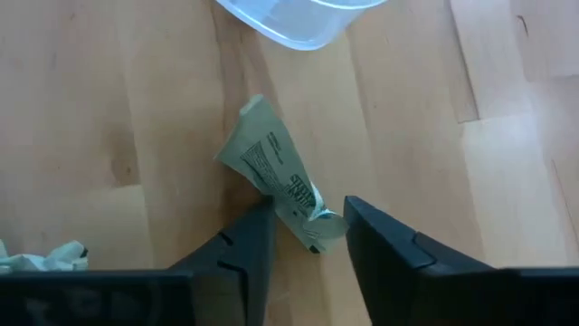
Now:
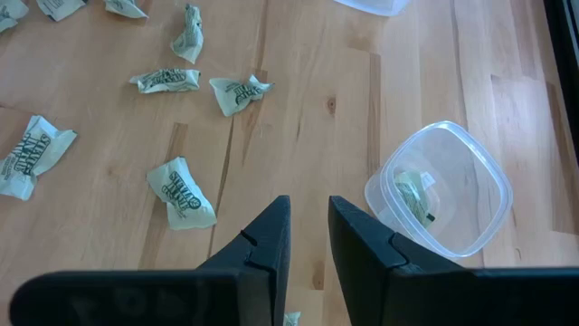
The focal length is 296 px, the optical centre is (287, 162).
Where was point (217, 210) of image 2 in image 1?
out of view
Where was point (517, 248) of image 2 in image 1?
[515, 14]
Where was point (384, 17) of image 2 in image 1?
out of view
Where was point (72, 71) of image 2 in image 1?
out of view
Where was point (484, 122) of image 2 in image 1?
out of view
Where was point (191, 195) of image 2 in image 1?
out of view
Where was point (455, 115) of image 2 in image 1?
out of view
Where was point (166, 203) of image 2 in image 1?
out of view
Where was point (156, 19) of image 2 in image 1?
out of view
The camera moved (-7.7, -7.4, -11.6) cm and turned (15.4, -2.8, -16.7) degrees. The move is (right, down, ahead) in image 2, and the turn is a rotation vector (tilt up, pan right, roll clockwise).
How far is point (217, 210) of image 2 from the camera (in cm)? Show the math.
Match in image 1: out of view, so can't triangulate
Depth ≈ 21.5 cm
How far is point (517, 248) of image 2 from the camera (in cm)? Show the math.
Match in image 1: (515, 14)
Lens distortion: small
Corrected for the turn = (515, 14) rotated by (-15.4, 2.8, 16.7) degrees = (545, 168)
Parallax in y = 168 − 248 = -80 px
Pixels from centre = 168 − 162 = 6 px
Depth = (focal length × move down − pixels from centre × move ahead) / parallax = (296 × (-7.4) − 6 × (-11.6)) / (-80) = (-2190.4 − (-69.6)) / (-80) = -2120.8 / (-80) = 26.5 cm
